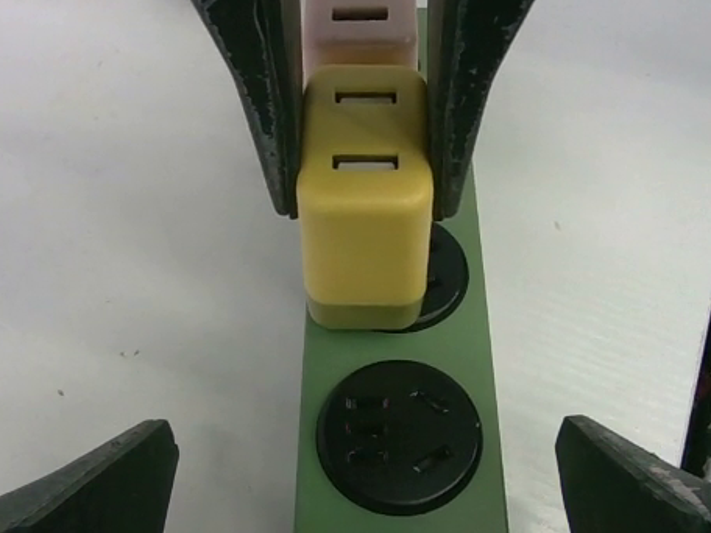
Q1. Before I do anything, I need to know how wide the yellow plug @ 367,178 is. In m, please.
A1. 0.025 meters

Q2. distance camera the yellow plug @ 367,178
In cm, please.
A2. 12.5 centimeters

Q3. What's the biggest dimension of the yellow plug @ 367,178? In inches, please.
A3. 2.2 inches

